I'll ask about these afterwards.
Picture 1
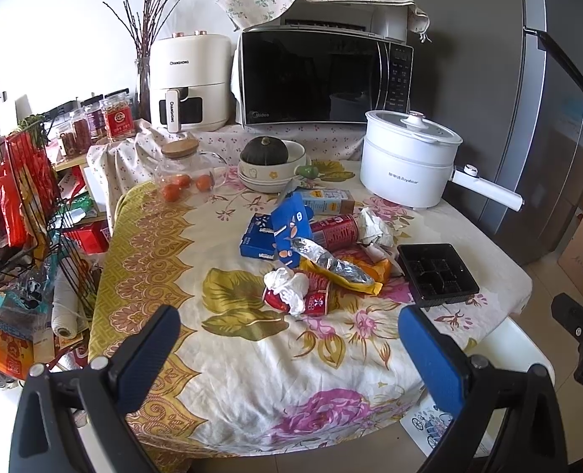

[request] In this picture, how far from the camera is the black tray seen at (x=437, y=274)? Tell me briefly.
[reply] Around 0.348 m.
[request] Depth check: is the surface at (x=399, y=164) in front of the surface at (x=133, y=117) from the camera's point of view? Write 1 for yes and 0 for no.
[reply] 1
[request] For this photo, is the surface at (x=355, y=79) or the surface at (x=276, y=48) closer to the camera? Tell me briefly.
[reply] Looks like the surface at (x=276, y=48).
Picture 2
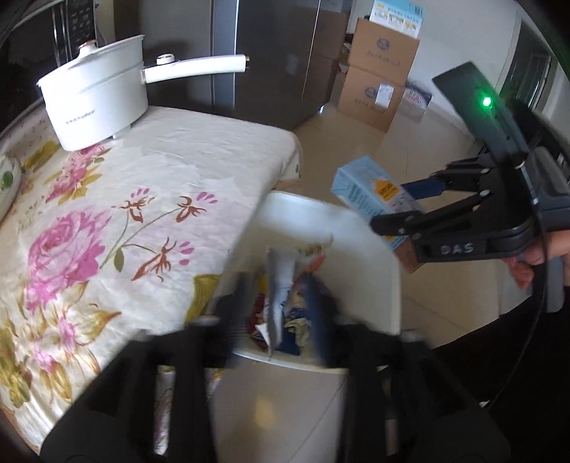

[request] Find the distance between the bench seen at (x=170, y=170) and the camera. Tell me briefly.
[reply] It's 0.253 m away.
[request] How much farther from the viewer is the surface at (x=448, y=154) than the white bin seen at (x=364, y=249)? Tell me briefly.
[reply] Close to 0.795 m.
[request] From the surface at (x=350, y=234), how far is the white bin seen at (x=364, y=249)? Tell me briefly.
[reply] They're about 0.037 m apart.
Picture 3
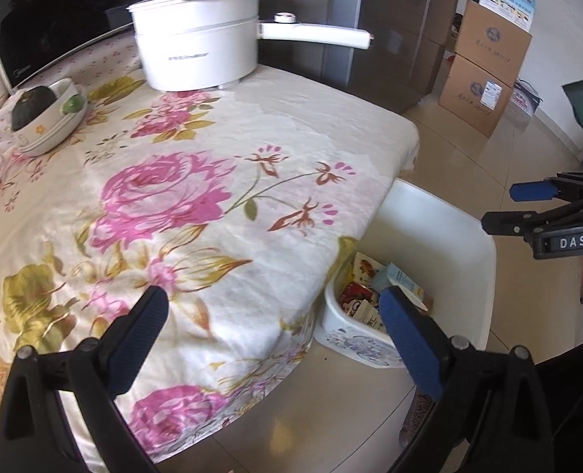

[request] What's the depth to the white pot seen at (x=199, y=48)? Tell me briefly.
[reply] About 0.291 m.
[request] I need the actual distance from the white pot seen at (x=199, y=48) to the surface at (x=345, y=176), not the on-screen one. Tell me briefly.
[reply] Looks like 0.284 m.
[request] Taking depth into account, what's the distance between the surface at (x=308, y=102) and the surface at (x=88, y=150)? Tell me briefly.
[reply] About 0.345 m.
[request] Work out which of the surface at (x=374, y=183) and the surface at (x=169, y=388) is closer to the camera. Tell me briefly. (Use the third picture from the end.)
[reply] The surface at (x=169, y=388) is closer.
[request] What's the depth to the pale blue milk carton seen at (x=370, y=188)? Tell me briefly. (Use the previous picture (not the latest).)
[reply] I'd estimate 0.181 m.
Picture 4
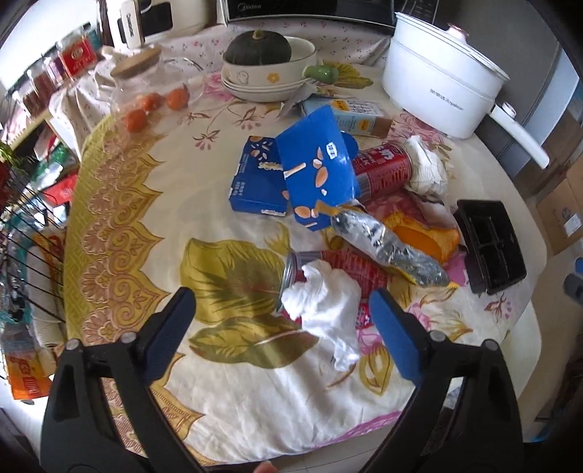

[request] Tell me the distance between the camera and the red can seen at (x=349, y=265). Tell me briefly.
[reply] I'd estimate 0.159 m.
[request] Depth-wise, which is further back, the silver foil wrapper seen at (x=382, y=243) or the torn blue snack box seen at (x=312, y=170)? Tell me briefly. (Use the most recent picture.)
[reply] That would be the torn blue snack box.
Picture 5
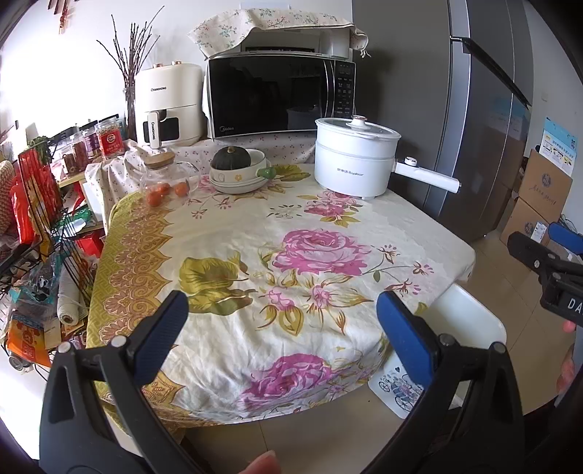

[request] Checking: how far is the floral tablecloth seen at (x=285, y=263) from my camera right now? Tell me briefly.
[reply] It's about 0.378 m away.
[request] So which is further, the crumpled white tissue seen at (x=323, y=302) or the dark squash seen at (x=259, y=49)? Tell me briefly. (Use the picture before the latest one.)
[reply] That's the dark squash.
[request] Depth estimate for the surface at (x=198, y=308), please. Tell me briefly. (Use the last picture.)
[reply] The surface at (x=198, y=308) sits about 0.294 m away.
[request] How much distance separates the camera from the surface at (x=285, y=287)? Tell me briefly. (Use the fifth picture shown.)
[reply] I'd estimate 0.335 m.
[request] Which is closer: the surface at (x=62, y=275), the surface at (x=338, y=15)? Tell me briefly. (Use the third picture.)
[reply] Looks like the surface at (x=62, y=275).
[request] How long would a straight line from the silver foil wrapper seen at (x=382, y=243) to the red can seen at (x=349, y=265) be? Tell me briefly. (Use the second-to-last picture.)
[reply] About 0.032 m.
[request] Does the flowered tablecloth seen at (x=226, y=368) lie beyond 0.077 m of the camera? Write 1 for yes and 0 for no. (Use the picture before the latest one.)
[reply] 1
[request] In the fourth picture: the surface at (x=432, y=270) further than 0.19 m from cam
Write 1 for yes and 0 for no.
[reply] 0
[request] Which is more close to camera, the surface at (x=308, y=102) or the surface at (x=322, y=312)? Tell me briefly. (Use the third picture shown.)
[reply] The surface at (x=322, y=312) is the nearer one.
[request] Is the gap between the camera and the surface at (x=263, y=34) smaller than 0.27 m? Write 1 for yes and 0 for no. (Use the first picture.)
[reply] 0
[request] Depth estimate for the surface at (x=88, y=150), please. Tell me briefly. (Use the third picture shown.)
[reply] 0.281 m, roughly.
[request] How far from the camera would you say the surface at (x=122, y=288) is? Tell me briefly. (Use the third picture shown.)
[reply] The camera is 0.193 m from the surface at (x=122, y=288).
